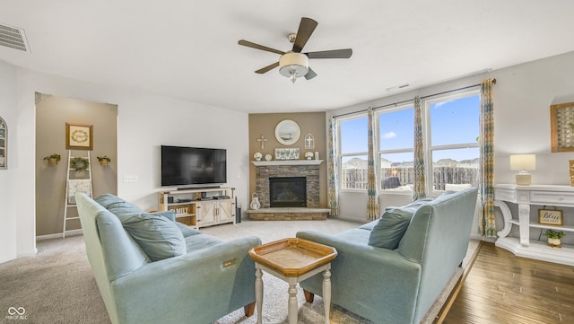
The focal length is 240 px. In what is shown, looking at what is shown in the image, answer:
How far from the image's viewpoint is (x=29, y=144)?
3.39 m

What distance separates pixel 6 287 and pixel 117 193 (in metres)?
2.11

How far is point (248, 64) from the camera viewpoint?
10.9ft

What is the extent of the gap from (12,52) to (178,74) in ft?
6.25

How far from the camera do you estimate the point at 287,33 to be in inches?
102

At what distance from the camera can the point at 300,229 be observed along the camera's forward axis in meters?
4.64

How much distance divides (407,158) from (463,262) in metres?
2.29

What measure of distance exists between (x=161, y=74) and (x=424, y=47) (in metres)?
3.71

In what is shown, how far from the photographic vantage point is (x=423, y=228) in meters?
1.49

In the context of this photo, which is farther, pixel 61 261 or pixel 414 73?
pixel 414 73

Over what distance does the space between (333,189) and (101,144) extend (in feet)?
16.3

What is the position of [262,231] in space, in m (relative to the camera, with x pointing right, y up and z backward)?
(-0.47, -1.33, -4.53)

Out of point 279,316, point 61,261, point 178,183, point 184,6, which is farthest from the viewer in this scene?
point 178,183

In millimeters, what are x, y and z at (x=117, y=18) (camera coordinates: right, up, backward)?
(-1679, 1418, -2324)

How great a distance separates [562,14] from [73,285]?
18.5 ft

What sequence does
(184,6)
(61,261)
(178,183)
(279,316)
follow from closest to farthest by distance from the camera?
(279,316), (184,6), (61,261), (178,183)

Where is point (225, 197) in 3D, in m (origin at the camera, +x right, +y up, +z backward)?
(-1.36, -0.78, -5.22)

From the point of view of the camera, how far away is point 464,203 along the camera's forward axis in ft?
7.04

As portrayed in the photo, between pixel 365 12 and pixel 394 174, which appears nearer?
pixel 365 12

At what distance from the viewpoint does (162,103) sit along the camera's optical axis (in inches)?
185

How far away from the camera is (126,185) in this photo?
426 cm

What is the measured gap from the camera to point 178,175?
481 cm

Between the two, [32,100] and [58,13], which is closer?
[58,13]
